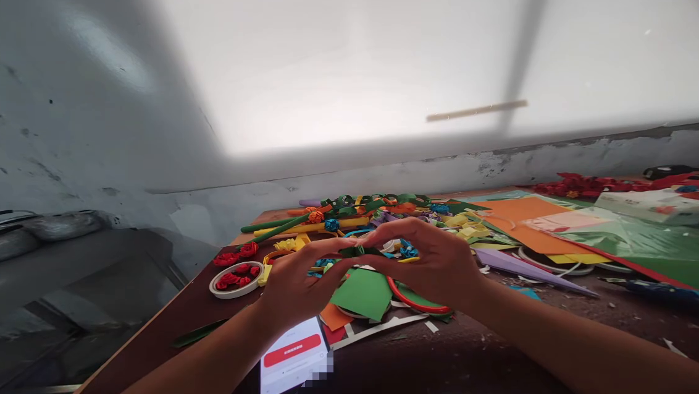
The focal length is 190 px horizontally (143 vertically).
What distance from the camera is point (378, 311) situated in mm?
240

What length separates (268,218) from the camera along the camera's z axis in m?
0.657

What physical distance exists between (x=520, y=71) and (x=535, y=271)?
684 mm

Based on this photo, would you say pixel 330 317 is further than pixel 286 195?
No

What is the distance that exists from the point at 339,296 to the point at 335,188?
1.716 feet

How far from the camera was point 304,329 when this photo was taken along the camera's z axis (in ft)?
0.742

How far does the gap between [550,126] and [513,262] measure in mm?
681

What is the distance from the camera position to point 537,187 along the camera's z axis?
0.675 meters

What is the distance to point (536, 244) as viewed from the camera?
1.140ft

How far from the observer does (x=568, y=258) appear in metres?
0.309

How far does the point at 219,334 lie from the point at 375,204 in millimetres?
368

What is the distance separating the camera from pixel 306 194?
737 millimetres

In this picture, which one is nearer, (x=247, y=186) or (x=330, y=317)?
(x=330, y=317)

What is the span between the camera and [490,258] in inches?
12.91

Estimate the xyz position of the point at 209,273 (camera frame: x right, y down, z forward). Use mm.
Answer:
(-289, 211, 385)

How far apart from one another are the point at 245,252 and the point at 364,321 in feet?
1.000

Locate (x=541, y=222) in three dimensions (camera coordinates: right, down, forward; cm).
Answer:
(41.1, 7.2, 42.2)

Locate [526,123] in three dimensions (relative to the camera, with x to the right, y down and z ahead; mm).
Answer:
(567, -310, 652)

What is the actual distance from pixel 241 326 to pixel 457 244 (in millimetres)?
222

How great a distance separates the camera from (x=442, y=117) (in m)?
0.634
